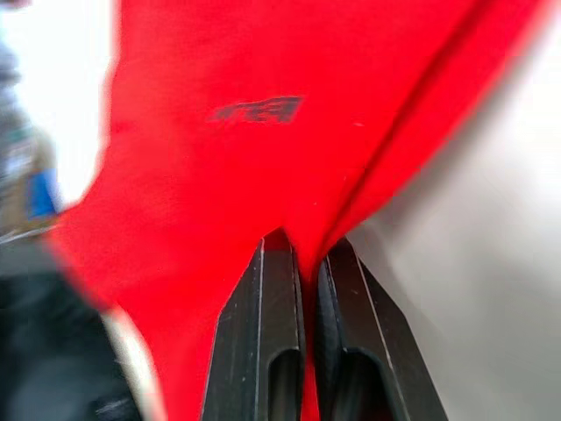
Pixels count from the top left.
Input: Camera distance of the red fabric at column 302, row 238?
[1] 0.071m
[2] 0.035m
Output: [1] 0.071m
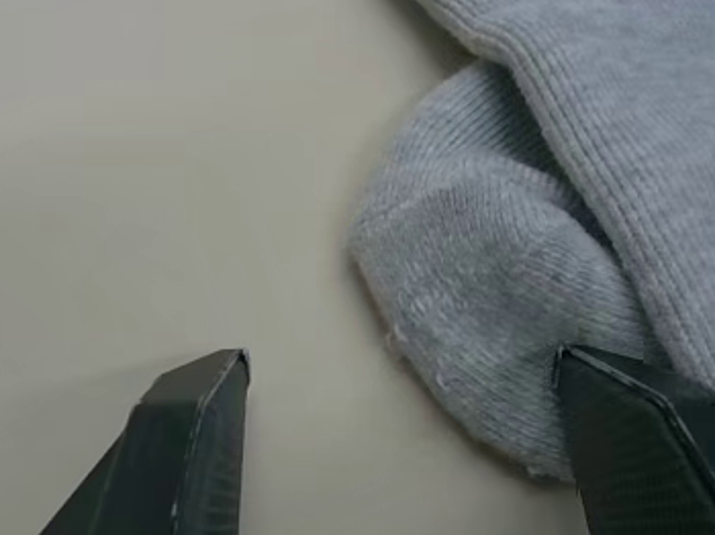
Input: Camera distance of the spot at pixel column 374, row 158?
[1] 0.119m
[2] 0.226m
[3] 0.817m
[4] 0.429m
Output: [1] 0.119m
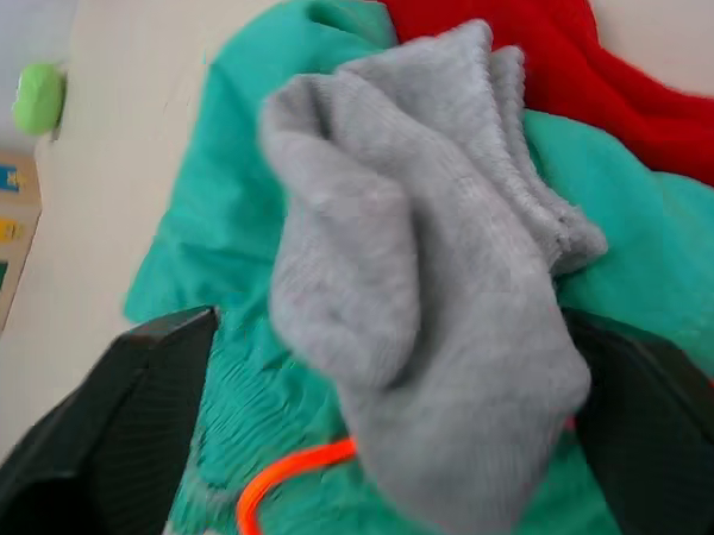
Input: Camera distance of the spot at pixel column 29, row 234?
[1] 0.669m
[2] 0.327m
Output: [1] 0.669m
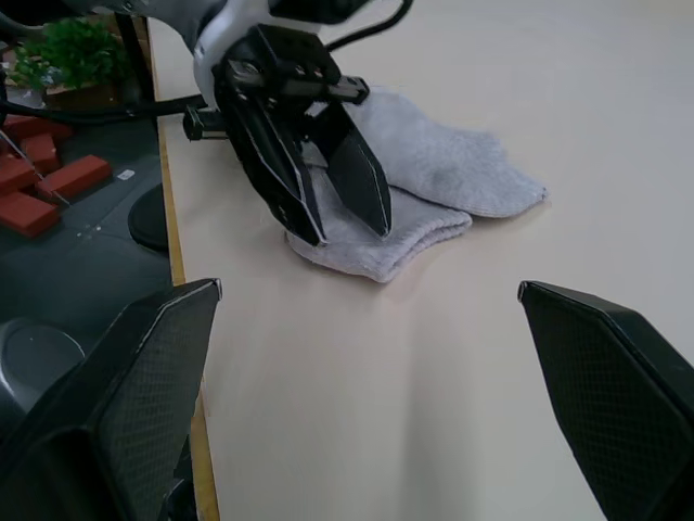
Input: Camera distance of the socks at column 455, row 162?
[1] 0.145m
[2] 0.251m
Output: [2] 0.251m
